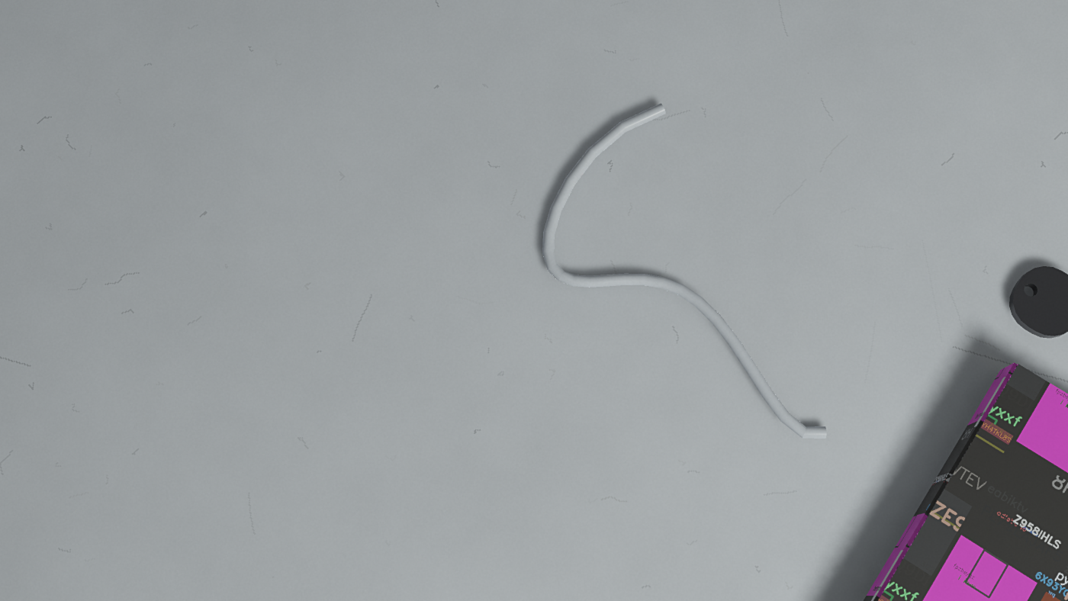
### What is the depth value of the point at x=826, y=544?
411 millimeters.

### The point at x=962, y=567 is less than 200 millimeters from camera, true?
Nope.

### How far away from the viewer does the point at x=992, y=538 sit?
397 millimeters.

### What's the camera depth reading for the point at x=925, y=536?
397 millimeters.

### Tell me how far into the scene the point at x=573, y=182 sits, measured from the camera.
433 millimeters.

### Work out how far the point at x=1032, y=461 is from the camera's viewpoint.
401 millimeters.

